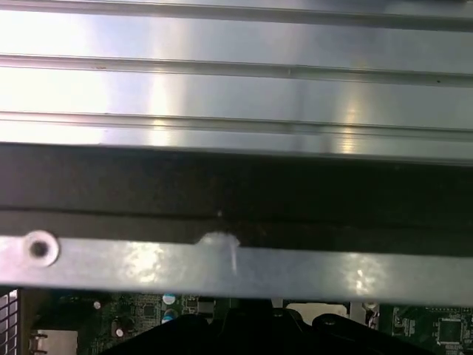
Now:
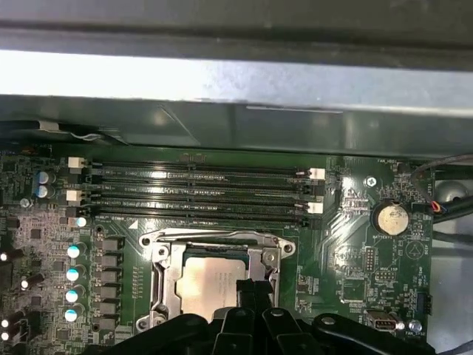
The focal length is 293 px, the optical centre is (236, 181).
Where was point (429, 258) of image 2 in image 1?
out of view
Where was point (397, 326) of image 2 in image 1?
out of view
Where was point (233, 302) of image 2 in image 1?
hidden
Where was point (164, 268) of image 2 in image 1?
hidden
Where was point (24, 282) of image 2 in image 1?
[119, 330]
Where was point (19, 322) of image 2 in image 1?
out of view
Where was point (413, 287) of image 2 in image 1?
out of view
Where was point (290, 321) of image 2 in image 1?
on the gripper
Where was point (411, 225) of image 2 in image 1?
out of view
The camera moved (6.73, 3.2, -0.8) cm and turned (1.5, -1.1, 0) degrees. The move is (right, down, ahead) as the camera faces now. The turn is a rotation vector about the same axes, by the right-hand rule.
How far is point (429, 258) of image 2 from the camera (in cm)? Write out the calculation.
In image 1: out of view, so can't triangulate
Depth ≈ 19.5 cm
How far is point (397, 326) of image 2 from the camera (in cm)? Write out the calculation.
In image 1: out of view, so can't triangulate
Depth ≈ 18.2 cm
